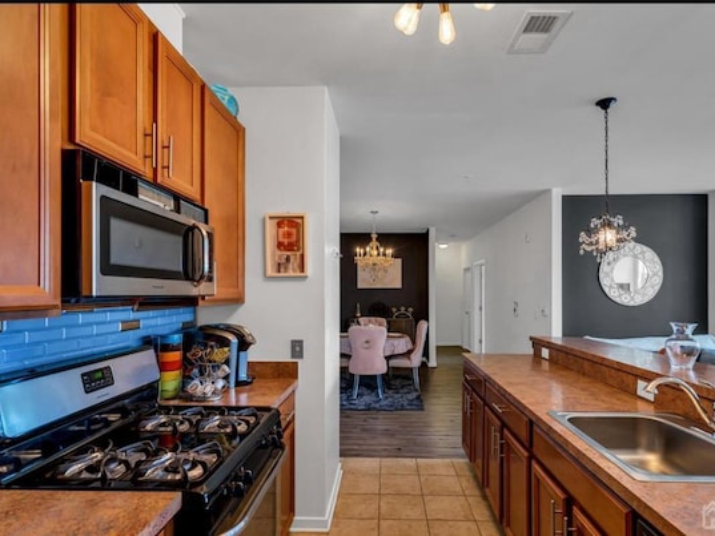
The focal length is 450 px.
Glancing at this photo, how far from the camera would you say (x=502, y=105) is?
109 inches

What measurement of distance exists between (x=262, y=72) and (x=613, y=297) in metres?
4.68

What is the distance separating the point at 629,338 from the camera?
5147 millimetres

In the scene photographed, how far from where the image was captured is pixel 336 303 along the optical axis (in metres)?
3.13

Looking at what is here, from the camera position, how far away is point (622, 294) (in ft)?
17.1

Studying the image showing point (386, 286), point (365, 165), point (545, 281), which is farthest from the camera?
point (386, 286)

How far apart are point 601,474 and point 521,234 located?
517 centimetres

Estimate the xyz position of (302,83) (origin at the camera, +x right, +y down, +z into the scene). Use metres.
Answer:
(-0.30, -1.03, 2.54)

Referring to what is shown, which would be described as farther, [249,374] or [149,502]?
[249,374]

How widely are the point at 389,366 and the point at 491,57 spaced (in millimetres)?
4470

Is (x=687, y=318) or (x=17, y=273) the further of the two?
(x=687, y=318)

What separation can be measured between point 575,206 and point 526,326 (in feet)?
5.21

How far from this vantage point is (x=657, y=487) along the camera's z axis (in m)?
1.17

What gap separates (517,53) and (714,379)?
166 cm

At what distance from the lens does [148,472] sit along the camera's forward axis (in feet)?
4.15

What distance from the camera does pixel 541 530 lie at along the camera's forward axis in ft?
5.85

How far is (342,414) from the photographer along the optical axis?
4.80 m

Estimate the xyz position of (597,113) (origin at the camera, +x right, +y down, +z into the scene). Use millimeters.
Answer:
(1548, -997, 2879)

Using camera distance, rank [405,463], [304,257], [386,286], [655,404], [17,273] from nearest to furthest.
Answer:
[17,273], [655,404], [304,257], [405,463], [386,286]

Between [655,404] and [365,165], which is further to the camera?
[365,165]

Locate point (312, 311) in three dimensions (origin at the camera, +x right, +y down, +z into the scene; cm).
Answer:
(-25, 25, 257)

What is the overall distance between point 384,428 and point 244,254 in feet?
8.25

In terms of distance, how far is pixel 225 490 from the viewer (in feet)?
4.32
